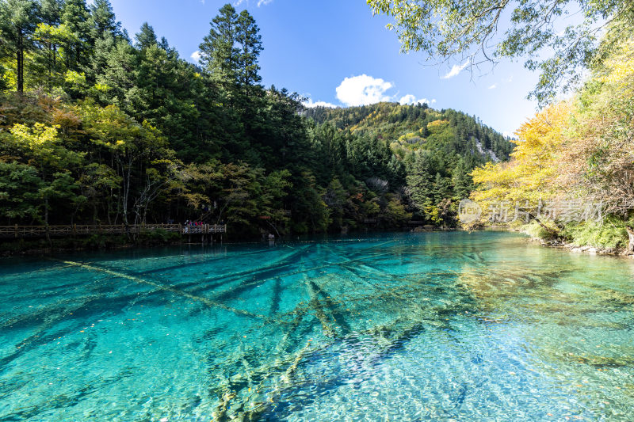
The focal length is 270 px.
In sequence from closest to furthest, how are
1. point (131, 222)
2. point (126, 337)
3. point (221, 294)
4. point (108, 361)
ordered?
point (108, 361) → point (126, 337) → point (221, 294) → point (131, 222)

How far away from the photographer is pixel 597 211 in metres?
14.0

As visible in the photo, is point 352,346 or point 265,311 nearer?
point 352,346

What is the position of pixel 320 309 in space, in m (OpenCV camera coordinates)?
(0.09, 2.56, 7.11)

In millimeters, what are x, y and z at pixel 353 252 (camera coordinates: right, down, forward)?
(2493, 2841, 18578)

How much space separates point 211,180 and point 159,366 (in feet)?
68.6

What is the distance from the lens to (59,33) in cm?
2459

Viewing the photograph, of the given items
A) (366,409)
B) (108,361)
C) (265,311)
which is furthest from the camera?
(265,311)

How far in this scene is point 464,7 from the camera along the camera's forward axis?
4.99m

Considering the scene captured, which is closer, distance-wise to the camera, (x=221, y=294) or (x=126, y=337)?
(x=126, y=337)

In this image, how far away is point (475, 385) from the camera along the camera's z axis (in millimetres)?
3721

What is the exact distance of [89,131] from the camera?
17438 millimetres

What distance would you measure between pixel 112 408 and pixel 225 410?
4.63 feet

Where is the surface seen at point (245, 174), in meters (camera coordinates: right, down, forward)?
(-6.82, -3.47, 26.11)

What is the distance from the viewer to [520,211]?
2059 cm

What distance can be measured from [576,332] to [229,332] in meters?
6.81

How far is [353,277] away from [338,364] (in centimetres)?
670

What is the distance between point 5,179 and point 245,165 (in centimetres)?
1517

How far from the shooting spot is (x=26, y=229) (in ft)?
52.2

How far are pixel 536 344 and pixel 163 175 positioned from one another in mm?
23684

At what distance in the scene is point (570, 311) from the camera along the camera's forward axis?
20.9ft

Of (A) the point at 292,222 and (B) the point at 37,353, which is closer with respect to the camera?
(B) the point at 37,353

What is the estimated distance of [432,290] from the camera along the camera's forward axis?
8.80 meters
